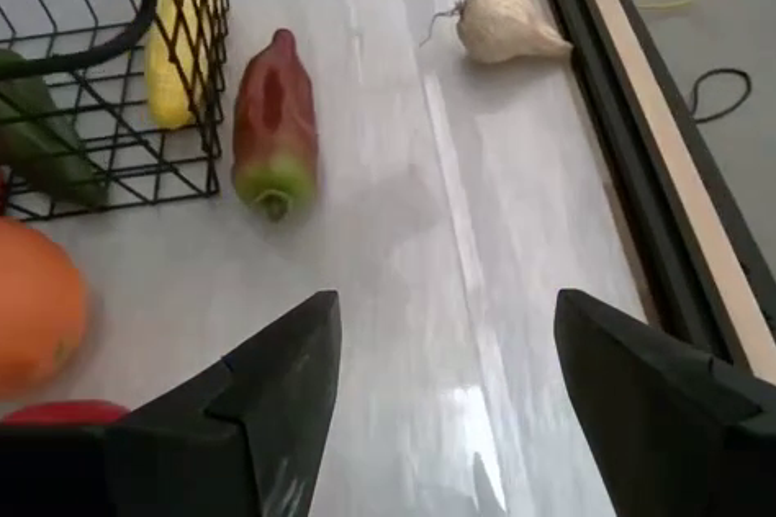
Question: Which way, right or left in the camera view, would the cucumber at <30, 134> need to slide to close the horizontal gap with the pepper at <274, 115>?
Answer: right

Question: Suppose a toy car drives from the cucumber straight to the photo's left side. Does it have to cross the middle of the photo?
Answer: no

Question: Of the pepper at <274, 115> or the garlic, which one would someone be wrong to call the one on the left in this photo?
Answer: the garlic

